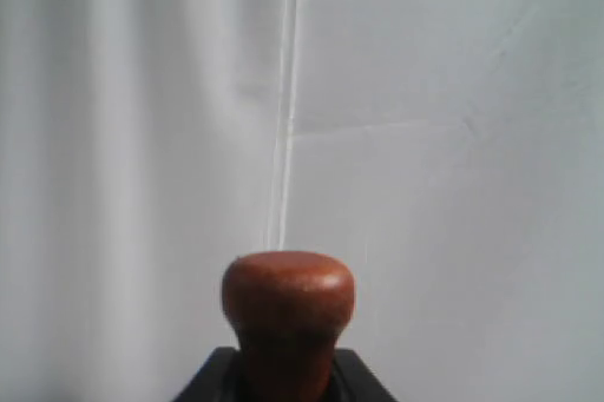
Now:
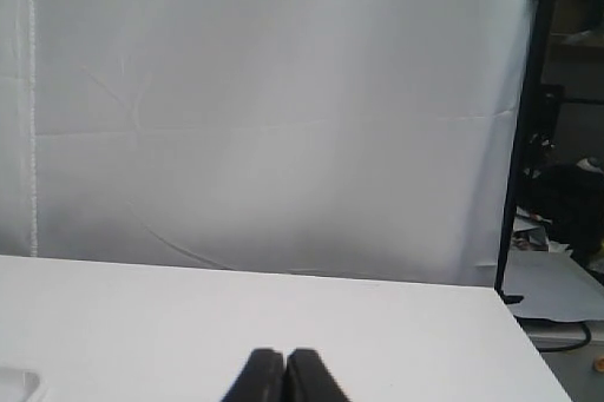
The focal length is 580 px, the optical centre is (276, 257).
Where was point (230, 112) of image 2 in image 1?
[487, 317]
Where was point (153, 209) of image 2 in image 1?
out of view
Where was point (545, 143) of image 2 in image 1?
out of view
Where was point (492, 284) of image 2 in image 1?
out of view
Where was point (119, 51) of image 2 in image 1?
[364, 255]
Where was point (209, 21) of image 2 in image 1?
[463, 223]
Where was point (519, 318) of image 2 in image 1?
out of view
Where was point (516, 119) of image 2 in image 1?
out of view
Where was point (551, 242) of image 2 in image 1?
out of view
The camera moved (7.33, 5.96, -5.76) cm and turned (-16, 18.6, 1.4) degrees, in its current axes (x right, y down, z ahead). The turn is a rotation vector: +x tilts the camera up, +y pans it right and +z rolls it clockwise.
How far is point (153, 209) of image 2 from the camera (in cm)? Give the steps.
Match in image 1: out of view, so can't triangulate
Estimated depth ~ 79.7 cm
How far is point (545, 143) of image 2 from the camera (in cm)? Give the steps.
Match in image 1: out of view, so can't triangulate
Estimated depth ~ 262.2 cm
